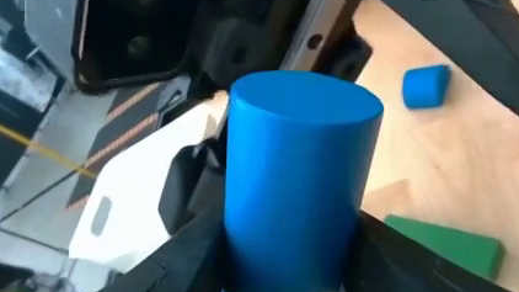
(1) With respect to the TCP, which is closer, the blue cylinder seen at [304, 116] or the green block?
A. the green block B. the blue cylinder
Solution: B. the blue cylinder
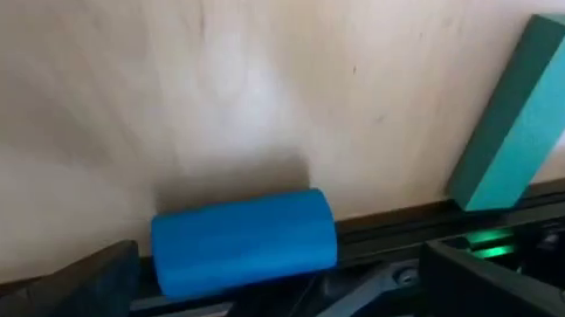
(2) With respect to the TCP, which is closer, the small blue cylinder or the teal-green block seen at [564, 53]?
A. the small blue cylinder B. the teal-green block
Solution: A. the small blue cylinder
